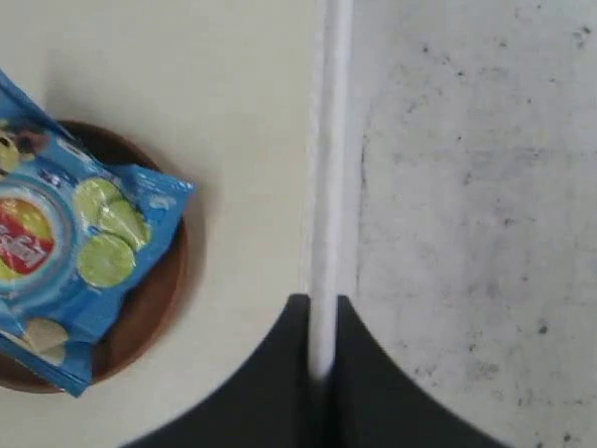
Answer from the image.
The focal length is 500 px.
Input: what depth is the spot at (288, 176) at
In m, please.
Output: 0.294m
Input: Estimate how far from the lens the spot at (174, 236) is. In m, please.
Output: 0.282m
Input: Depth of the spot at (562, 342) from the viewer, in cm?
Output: 16.5cm
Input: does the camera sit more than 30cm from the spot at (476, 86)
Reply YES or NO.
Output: NO
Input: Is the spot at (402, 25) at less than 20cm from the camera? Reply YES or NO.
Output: YES
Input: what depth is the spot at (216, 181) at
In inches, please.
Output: 11.6in
